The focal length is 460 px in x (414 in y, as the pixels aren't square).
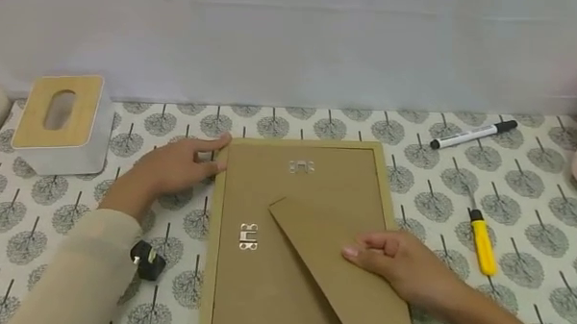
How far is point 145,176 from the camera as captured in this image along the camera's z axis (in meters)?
0.534

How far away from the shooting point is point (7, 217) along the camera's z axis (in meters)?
0.602

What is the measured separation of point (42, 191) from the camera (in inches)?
24.56

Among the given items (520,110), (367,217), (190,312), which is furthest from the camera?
(520,110)

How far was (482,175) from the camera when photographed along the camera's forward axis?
67.4cm

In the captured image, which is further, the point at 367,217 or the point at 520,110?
the point at 520,110

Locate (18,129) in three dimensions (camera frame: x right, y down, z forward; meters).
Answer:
(-0.356, -0.046, 0.581)

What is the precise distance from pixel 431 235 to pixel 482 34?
30.6 cm

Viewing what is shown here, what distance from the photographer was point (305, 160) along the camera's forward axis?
65.3 centimetres

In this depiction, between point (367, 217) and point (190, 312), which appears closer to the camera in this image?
point (190, 312)

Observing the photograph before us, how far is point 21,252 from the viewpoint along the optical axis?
0.576 meters

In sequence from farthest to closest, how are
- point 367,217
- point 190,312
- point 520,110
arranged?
point 520,110 > point 367,217 > point 190,312

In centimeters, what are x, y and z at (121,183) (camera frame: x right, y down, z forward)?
(-19.5, 2.7, 53.0)

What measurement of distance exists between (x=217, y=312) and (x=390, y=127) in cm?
38.1

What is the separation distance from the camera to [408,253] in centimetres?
50.5

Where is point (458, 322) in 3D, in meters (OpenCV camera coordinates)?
(0.162, 0.168, 0.483)

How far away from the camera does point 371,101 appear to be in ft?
2.367

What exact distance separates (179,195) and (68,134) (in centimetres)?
17.3

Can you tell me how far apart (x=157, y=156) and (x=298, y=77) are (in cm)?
25.5

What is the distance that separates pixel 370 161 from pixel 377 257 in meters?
0.192

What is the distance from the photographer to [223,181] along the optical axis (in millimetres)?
635

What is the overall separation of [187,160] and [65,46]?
27.3 cm
